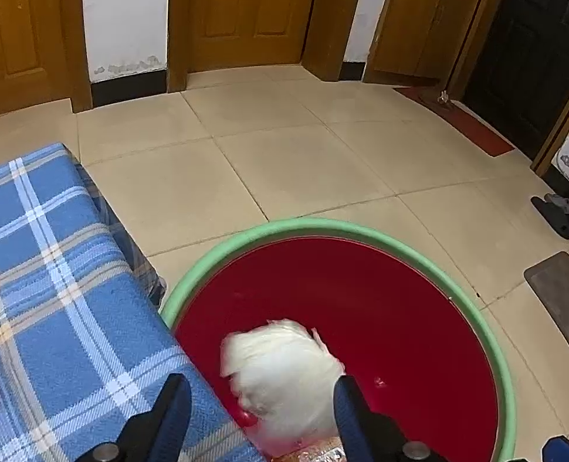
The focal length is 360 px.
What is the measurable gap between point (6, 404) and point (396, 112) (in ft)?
6.594

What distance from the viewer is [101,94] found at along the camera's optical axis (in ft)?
4.566

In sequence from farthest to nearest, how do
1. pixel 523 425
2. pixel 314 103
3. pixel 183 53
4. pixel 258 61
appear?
pixel 258 61 > pixel 314 103 > pixel 183 53 > pixel 523 425

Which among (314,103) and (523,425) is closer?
(523,425)

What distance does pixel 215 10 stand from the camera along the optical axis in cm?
157.9

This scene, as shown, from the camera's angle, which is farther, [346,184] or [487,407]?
[346,184]

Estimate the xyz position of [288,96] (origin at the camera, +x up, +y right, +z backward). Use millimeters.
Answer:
(669, 24, -1699)

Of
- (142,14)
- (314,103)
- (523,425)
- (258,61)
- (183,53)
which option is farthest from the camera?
(258,61)

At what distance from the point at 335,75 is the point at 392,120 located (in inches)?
18.56

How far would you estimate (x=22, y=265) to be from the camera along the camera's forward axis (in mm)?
180

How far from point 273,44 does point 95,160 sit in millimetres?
1273

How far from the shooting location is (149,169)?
114.1 cm

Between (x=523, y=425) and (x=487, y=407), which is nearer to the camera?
(x=487, y=407)

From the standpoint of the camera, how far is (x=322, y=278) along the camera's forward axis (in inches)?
11.70

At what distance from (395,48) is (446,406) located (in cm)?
220.5

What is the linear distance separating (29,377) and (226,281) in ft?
0.480

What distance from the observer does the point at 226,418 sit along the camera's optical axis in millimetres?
143

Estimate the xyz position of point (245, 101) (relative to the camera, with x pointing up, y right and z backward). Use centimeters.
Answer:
(60.4, -17.1, -158.4)

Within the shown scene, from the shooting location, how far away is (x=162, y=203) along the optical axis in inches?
40.65

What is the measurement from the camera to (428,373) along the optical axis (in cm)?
28.2

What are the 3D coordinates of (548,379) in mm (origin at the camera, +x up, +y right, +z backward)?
(-403, 813, -805)

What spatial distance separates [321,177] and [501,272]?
715mm

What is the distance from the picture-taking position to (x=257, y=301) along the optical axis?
288 millimetres
